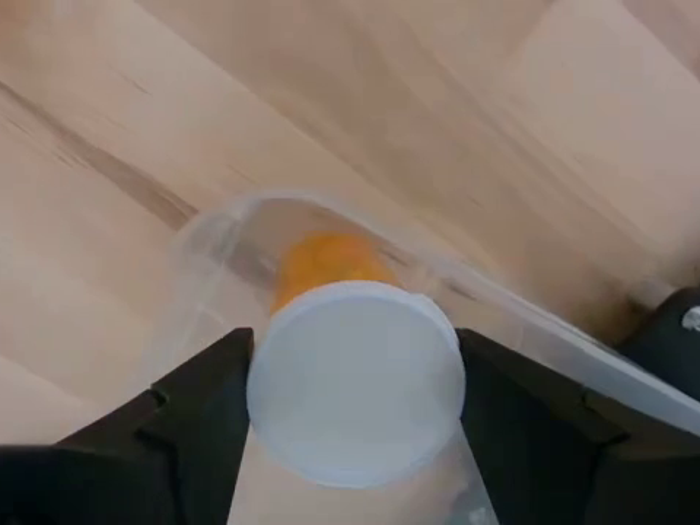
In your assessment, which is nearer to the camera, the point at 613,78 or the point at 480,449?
the point at 480,449

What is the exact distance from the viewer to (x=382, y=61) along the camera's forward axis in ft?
0.508

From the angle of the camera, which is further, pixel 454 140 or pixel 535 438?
pixel 454 140

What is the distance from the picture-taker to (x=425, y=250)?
176 mm

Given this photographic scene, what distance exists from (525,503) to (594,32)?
147 mm

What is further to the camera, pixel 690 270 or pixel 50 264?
pixel 690 270

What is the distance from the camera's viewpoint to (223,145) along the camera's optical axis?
158 millimetres

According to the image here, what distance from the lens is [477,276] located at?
0.594 ft

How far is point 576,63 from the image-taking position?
0.527ft

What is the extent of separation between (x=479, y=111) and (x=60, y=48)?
13.8cm

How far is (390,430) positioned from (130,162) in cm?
12.5

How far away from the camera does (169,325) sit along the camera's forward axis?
0.579 feet

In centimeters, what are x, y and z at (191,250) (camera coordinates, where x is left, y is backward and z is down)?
(5.8, -16.8, -0.5)

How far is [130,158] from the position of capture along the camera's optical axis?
0.157 m

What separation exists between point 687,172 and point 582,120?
0.044m

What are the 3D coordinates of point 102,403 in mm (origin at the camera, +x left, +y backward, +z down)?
(101, -184, 57)

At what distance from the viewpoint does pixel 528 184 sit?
0.563 ft

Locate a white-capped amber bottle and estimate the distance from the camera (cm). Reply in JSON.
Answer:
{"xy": [352, 375], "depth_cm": 9.0}
